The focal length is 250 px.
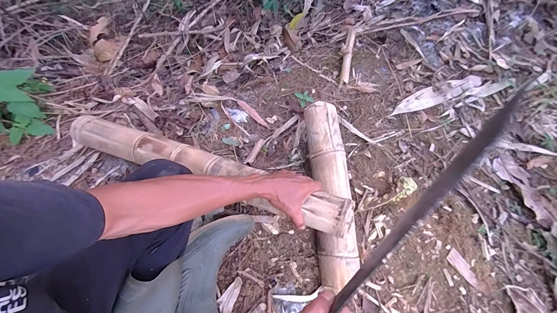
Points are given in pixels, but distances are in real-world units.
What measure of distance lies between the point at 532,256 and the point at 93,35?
1799mm

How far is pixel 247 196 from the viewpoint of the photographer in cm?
43.7

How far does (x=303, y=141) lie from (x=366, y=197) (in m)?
0.224

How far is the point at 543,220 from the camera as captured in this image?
24.28 inches

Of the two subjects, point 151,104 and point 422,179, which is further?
point 151,104

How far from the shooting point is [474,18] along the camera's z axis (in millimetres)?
942

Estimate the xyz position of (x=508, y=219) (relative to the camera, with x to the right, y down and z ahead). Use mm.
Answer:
(567, 155, 627)

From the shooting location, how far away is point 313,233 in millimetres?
608

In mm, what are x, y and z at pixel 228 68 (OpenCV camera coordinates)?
(-187, -330, 952)

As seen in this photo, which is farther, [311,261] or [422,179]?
[422,179]

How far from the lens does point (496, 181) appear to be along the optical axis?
674mm

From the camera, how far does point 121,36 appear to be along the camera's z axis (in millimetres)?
1165

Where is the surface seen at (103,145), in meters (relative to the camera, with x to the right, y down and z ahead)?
(-0.465, -0.031, 0.677)

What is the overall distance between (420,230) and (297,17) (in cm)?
89.6

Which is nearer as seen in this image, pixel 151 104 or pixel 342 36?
pixel 151 104

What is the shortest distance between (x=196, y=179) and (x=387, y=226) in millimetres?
449

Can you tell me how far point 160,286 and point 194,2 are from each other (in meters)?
1.209

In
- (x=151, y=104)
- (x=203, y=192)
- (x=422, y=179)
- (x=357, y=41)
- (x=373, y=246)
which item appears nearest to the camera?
(x=203, y=192)

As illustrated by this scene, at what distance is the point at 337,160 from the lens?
0.594m

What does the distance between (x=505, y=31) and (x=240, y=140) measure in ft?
3.433

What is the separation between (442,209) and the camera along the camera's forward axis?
1.984ft

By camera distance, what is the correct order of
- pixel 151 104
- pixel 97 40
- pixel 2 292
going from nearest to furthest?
1. pixel 2 292
2. pixel 151 104
3. pixel 97 40

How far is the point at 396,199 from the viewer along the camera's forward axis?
602 millimetres
